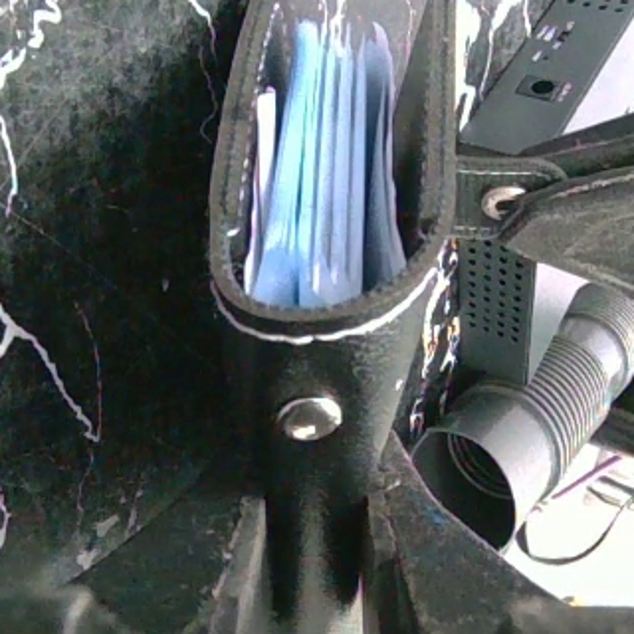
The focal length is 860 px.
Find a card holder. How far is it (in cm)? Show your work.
Position in the image: (314, 359)
Opposite edges: (224, 331), (420, 339)
Apparent size = √((420 − 224)² + (339 − 331)²) = 196 px
Physical size ≈ 2.1 cm
Depth = focal length × physical size / apparent size = 860 × 2.1 / 196 = 9.2 cm
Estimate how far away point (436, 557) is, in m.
0.086
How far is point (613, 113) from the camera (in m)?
0.270
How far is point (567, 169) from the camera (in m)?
0.166
